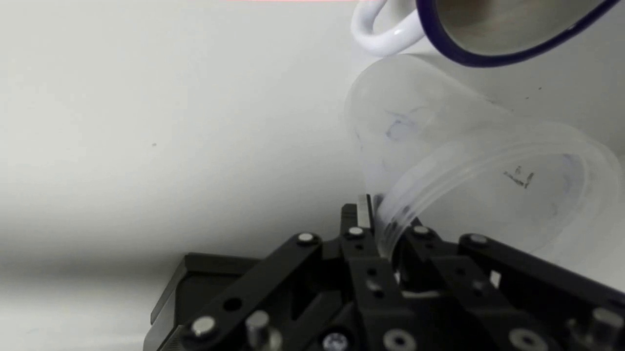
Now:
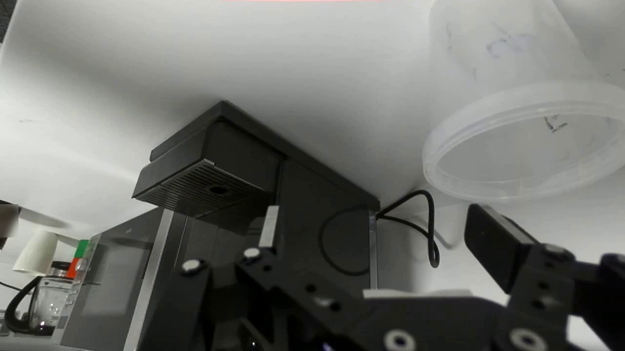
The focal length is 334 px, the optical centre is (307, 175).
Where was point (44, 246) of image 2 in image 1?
out of view
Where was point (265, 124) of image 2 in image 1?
[238, 255]
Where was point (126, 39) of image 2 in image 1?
[77, 243]
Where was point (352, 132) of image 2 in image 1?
[323, 231]
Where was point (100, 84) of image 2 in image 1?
[76, 281]
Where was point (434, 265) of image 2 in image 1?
hidden
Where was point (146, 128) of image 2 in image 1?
[136, 297]
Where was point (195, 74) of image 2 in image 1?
[151, 244]
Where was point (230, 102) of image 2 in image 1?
[196, 253]
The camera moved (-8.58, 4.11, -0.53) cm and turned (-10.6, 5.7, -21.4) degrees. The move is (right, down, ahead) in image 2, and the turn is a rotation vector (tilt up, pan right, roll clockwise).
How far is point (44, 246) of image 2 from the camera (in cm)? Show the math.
Same point in image 1: out of view, so can't triangulate
Depth ≈ 85.5 cm
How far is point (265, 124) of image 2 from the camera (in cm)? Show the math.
Same point in image 1: (238, 255)
Lens distortion: small
Without the rotation = (238, 255) rotated by (10.6, -5.7, 21.4) degrees = (191, 158)
Disparity in x = 191 − 265 = -74 px
Pixels from centre = 191 − 307 = -116 px
Depth = (focal length × move right − pixels from centre × move ahead) / disparity = (334 × (-8.58) − (-116) × (-0.53)) / (-74) = (-2865.72 − 61.48) / (-74) = -2927.2 / (-74) = 39.6 cm
